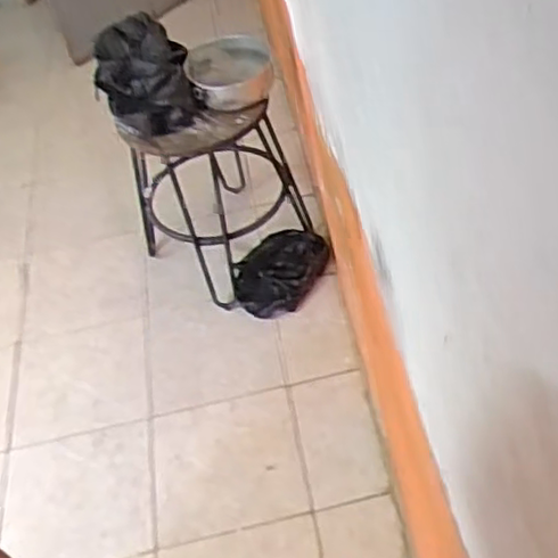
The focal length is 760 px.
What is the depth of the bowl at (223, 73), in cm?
164.8
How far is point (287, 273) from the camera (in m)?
1.864
